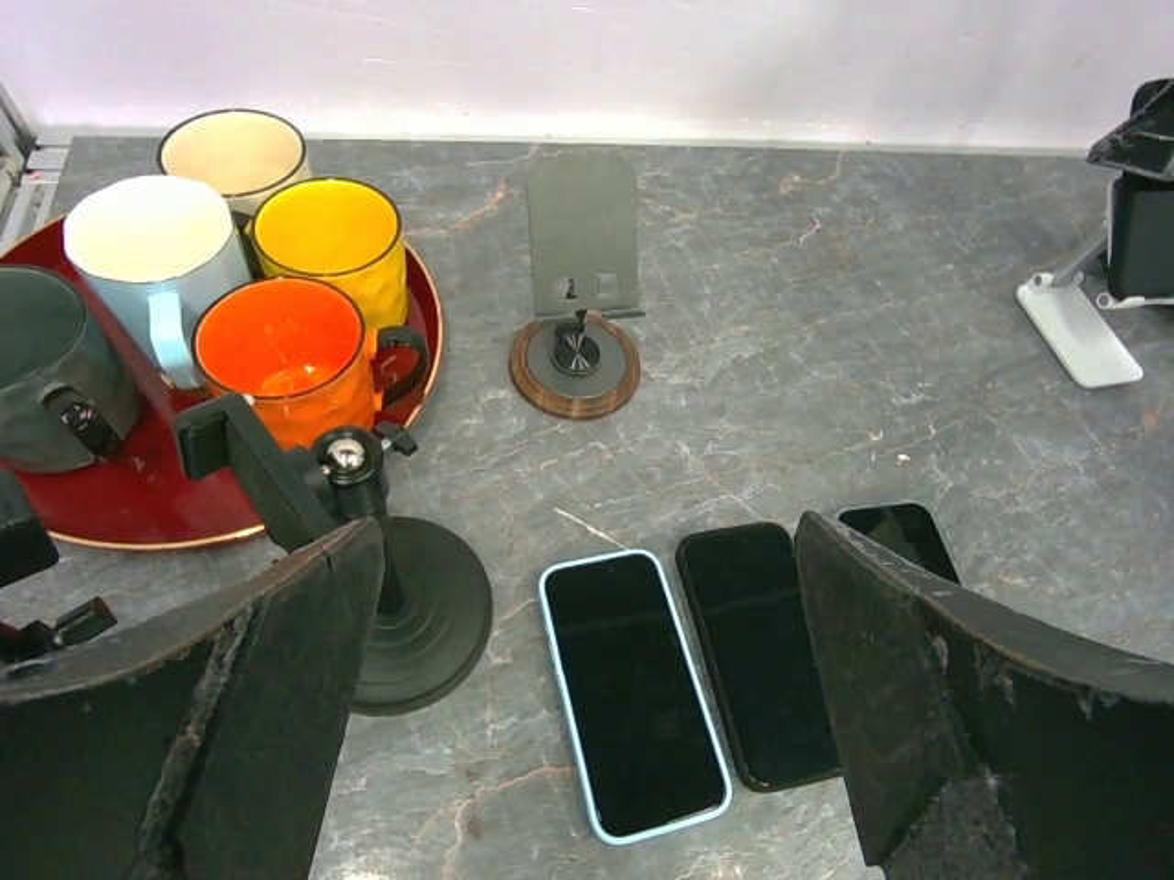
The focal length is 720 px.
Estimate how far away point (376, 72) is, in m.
0.606
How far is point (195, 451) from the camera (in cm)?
24.7
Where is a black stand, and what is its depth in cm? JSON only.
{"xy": [433, 618], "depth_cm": 39.5}
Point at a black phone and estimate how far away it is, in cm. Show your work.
Pixel: (740, 576)
Edges: (729, 528), (784, 786)
Apparent size = √((784 - 729)² + (786 - 528)²) = 264 px
Physical size ≈ 14.9 cm
Depth = focal length × physical size / apparent size = 720 × 14.9 / 264 = 40.6 cm
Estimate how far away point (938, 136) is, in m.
0.756
